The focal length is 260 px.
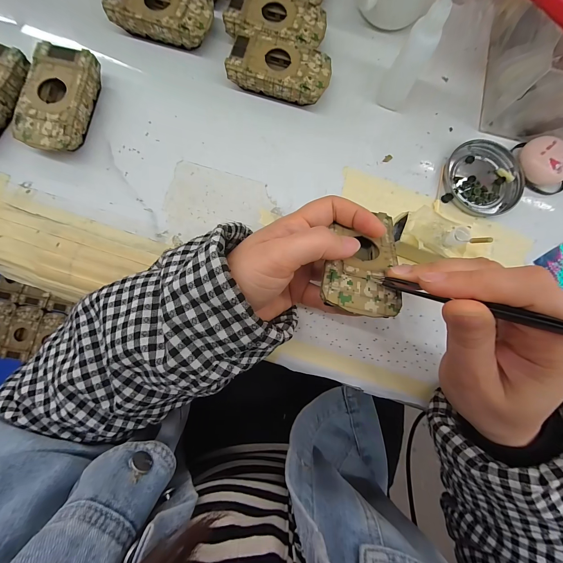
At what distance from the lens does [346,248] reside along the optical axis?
0.519ft

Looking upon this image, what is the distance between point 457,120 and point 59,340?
1.432ft

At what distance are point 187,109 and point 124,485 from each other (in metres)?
0.32

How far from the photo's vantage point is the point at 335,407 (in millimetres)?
385

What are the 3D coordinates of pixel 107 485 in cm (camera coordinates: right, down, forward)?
(-11.2, 13.2, 16.5)

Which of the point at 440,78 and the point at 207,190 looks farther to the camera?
the point at 440,78

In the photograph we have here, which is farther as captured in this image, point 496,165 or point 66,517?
point 496,165

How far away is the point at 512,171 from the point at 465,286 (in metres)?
0.24

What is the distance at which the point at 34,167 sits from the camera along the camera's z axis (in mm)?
243

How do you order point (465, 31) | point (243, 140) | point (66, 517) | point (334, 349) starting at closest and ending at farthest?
point (66, 517) → point (334, 349) → point (243, 140) → point (465, 31)

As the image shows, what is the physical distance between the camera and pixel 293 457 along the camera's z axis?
0.828 ft

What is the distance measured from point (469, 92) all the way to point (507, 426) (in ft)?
1.08

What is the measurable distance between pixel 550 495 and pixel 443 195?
24.1 centimetres

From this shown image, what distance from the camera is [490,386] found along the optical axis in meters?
0.13

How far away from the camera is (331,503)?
21.8 centimetres

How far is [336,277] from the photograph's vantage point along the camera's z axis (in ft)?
0.54

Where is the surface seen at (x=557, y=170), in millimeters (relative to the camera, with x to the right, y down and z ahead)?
(269, -108, 250)

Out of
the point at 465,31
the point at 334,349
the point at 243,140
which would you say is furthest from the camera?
the point at 465,31

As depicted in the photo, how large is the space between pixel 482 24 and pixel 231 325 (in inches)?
17.17

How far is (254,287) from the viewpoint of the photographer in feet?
0.49

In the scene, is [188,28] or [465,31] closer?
[188,28]

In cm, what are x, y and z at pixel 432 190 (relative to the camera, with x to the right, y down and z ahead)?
(15.4, -9.2, 26.2)

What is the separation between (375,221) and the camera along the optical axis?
17.4cm
